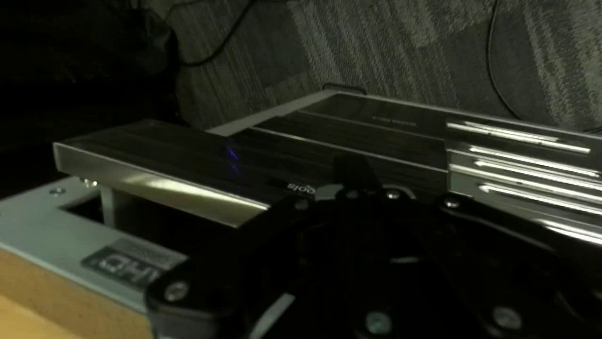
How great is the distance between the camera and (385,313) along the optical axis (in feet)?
0.229

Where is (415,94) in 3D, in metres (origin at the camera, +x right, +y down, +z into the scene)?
(0.307, -0.205, 0.931)

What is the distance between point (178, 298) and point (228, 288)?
0.011m

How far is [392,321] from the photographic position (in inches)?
2.68

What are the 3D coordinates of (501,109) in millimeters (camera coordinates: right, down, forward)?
(498, -152, 861)

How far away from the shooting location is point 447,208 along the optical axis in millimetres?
113

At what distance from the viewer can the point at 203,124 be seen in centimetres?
125.8

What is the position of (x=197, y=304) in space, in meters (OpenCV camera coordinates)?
(-0.023, 0.030, 0.078)

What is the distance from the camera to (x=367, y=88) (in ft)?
3.211

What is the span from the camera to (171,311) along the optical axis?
0.077m

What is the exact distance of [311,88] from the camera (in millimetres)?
1048

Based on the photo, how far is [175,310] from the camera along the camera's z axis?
0.077 meters

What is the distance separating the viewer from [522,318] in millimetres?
67
